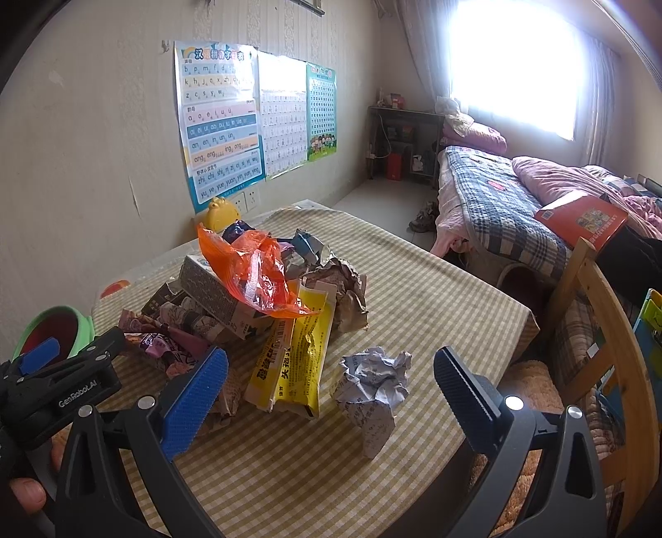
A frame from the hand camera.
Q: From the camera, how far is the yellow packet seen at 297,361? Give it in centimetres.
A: 20.3 centimetres
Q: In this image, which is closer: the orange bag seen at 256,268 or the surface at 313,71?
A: The orange bag seen at 256,268
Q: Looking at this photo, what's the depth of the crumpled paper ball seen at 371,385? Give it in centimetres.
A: 17.9 centimetres
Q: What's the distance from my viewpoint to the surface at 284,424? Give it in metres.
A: 0.191 metres
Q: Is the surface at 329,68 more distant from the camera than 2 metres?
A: No
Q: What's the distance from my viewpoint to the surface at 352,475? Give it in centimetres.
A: 15.5 centimetres
